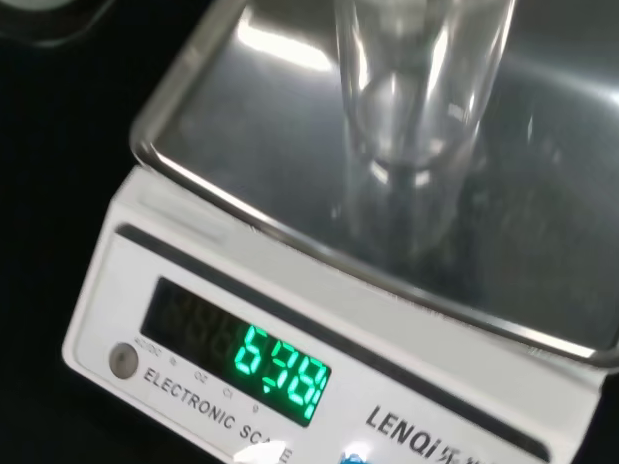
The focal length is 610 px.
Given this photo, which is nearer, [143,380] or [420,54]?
[420,54]

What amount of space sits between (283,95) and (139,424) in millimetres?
150

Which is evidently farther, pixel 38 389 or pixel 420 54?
pixel 38 389

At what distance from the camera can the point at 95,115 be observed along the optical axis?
1.059ft

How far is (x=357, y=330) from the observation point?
0.721ft

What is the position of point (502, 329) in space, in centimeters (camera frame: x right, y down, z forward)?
(6.0, 3.1, 19.2)

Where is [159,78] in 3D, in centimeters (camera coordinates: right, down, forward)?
(-8.0, -8.2, 32.7)

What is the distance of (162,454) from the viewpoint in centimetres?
25.5

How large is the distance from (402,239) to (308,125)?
0.06 metres

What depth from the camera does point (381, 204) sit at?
0.709ft

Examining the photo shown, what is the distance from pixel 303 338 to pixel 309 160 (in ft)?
0.22

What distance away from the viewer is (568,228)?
20.5 cm

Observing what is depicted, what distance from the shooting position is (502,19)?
0.762 ft

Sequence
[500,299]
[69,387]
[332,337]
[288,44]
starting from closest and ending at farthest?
[500,299] → [332,337] → [288,44] → [69,387]

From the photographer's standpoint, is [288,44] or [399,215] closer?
[399,215]

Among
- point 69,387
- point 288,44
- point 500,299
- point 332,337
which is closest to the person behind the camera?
point 500,299

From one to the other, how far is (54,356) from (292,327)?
120 mm

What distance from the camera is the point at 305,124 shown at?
23.3 centimetres

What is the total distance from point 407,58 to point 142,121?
0.10 metres

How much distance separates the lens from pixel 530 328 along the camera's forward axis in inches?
7.56

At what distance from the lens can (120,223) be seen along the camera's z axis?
0.25m

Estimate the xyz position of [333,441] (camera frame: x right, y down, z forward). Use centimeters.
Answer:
(0.9, 7.7, 22.5)

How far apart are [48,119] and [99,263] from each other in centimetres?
11.0
